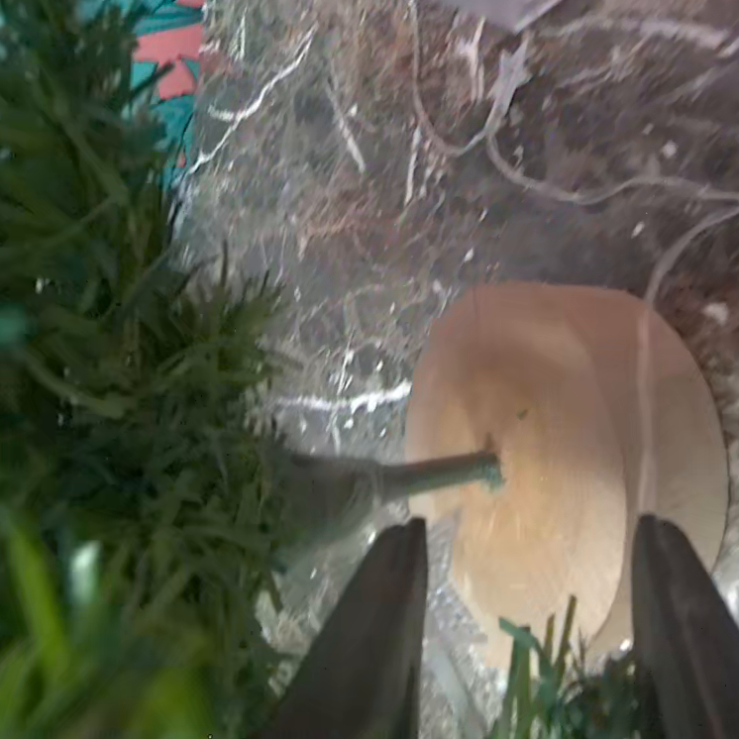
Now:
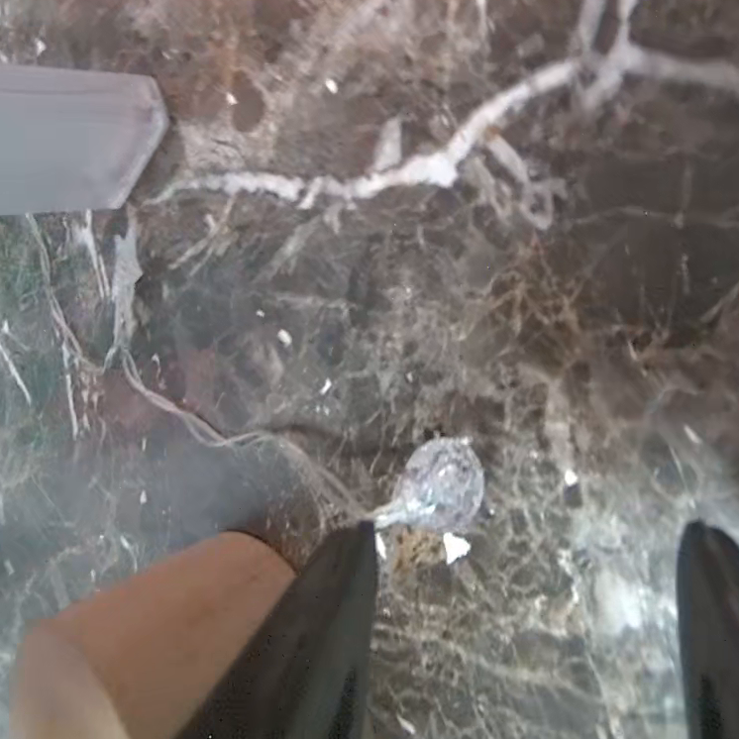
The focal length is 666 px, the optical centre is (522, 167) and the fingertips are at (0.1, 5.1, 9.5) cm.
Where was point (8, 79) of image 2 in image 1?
out of view
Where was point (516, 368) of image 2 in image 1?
out of view
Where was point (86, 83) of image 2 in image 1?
out of view
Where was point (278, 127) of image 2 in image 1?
out of view
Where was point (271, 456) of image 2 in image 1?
[625, 236]
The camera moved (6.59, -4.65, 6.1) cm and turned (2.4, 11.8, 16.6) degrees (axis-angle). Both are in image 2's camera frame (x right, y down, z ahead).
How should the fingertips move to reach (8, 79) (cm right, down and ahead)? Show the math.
Match in image 1: out of view, so can't triangulate
Depth by eye ≈ 18.7 cm
Right of the camera ≈ -14.5 cm
Down from the camera ≈ -2.3 cm
Offset = (right, down, depth) − fingertips = (-14.5, -2.3, 18.7) − (0.1, 5.1, 9.5) = (-14.6, -7.4, 9.2) cm
Between the fingers? no
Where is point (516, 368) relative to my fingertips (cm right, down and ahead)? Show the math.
Match in image 1: out of view, so can't triangulate
Depth by eye ≈ 13.2 cm
Right of the camera ≈ -0.1 cm
Down from the camera ≈ 3.7 cm
Offset = (right, down, depth) − fingertips = (-0.1, 3.7, 13.2) − (0.1, 5.1, 9.5) = (-0.2, -1.4, 3.7) cm
Between the fingers? no
